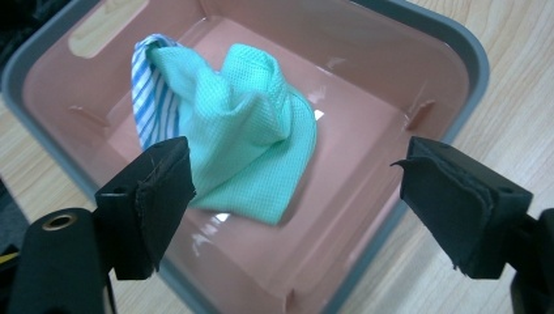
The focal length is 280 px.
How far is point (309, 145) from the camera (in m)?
0.22
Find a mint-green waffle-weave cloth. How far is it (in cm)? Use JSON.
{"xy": [247, 121], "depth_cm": 19.2}
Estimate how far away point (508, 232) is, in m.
0.07
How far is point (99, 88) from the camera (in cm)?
25.9
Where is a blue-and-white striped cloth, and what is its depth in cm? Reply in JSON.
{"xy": [154, 98], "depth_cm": 21.4}
